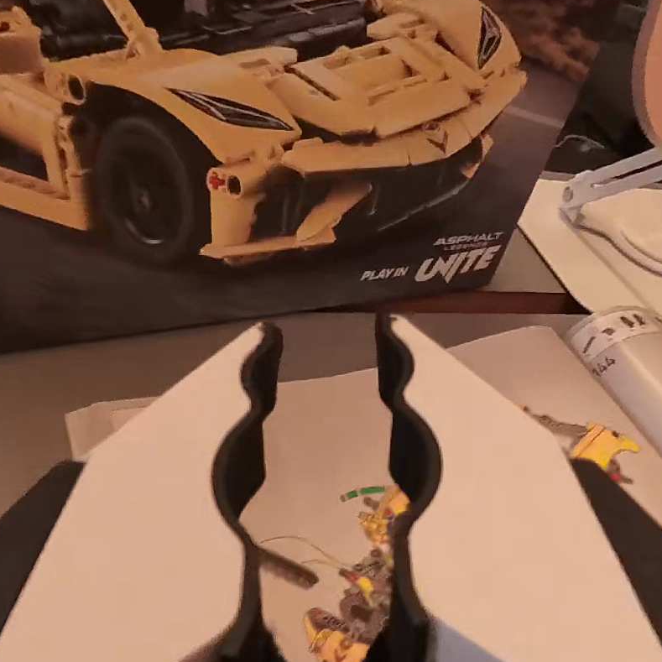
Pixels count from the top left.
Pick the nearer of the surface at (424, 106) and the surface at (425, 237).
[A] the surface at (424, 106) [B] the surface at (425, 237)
[A]
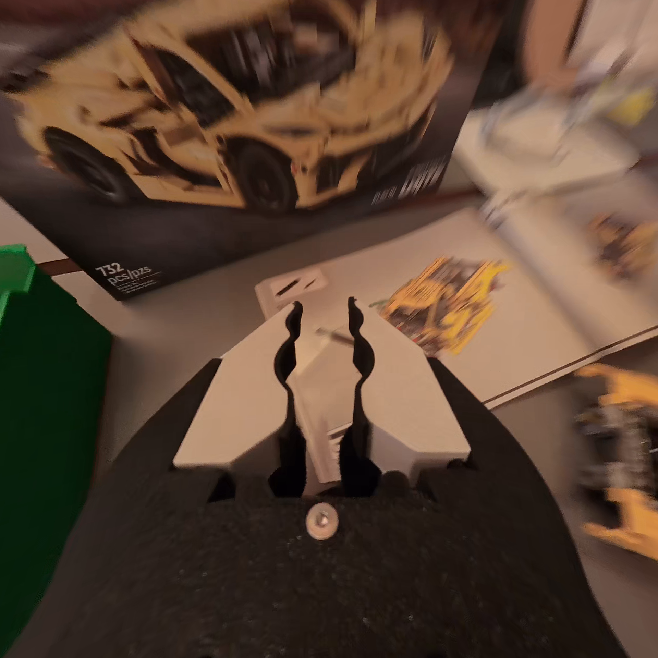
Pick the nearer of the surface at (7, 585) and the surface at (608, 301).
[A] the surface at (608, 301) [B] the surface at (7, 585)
[B]
